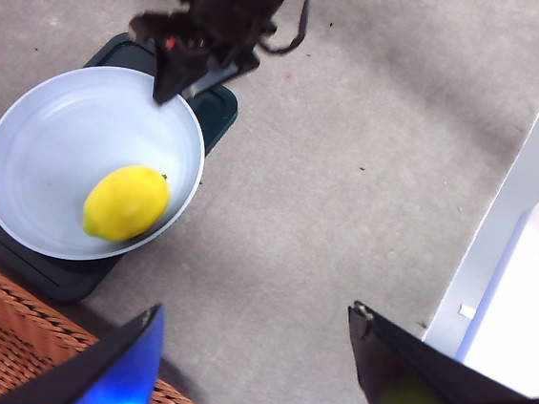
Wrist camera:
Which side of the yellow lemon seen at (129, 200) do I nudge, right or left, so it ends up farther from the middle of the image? right
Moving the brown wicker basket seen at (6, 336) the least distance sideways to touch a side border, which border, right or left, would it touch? left
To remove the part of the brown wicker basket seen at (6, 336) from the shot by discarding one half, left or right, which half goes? left
